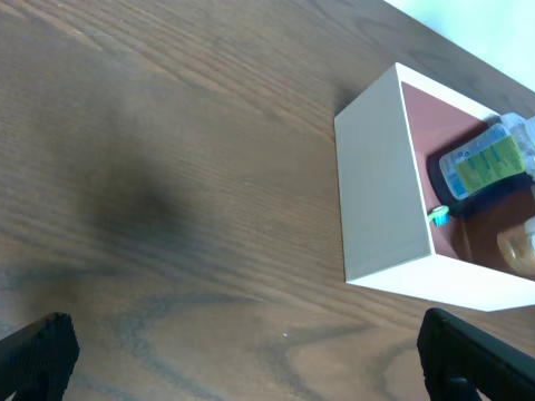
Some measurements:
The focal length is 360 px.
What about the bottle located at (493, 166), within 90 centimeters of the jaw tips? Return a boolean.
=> True
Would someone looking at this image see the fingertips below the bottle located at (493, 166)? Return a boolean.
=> True
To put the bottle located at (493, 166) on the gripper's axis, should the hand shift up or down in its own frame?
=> Down
